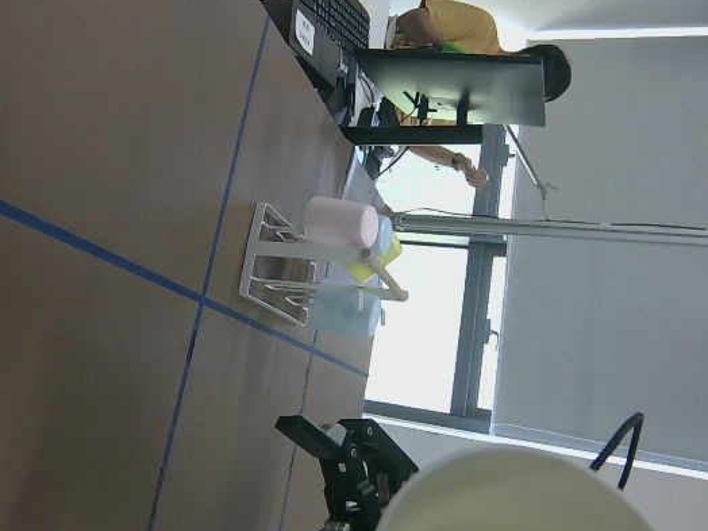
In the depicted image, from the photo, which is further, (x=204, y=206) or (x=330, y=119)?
(x=330, y=119)

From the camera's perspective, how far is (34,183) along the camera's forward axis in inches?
19.19

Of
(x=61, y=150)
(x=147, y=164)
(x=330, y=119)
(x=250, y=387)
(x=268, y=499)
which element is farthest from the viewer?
(x=330, y=119)

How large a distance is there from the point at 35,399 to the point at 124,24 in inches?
13.52

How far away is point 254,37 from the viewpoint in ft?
2.663

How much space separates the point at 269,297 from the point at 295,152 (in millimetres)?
231

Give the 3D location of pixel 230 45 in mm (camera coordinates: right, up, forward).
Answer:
(-151, 269, 757)

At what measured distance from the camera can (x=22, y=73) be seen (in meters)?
0.466

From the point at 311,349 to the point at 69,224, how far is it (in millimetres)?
638

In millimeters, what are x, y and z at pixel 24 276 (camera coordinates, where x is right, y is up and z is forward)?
(-261, -9, 487)

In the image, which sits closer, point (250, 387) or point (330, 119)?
point (250, 387)

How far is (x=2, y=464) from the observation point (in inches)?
19.00

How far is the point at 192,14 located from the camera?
67.3 cm

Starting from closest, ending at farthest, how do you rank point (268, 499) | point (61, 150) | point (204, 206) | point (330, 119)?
point (61, 150) → point (204, 206) → point (268, 499) → point (330, 119)

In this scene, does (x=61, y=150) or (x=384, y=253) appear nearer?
(x=61, y=150)

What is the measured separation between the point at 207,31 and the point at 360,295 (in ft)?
1.258

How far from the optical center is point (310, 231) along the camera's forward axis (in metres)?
0.842

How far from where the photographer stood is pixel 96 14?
535 millimetres

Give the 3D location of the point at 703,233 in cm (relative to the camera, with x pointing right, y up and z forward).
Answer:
(73.4, 6.9, 135.5)

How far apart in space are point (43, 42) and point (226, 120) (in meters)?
0.293

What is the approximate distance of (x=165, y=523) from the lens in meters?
0.716

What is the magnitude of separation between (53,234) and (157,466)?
1.005 feet

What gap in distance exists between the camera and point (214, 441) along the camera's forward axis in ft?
2.644
